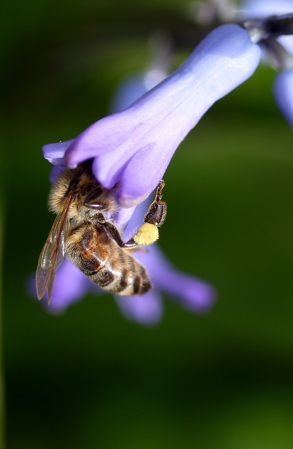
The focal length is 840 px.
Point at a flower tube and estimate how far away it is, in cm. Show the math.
Pixel: (160, 118)
Edges: (93, 173), (250, 40)
Span in the image = sqrt((250 - 93)**2 + (173 - 40)**2) = 206 px
Real span ~ 1.6 cm
Distance = focal length * real span / span in the image = 840 * 1.6 / 206 = 6.5 cm
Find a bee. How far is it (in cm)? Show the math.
Pixel: (94, 235)
Edges: (57, 179), (133, 294)
Span in the image = sqrt((133 - 57)**2 + (294 - 179)**2) = 138 px
Real span ~ 1.2 cm
Distance = focal length * real span / span in the image = 840 * 1.2 / 138 = 7.3 cm
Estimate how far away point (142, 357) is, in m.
0.095
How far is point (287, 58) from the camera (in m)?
0.075
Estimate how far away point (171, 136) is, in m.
0.065
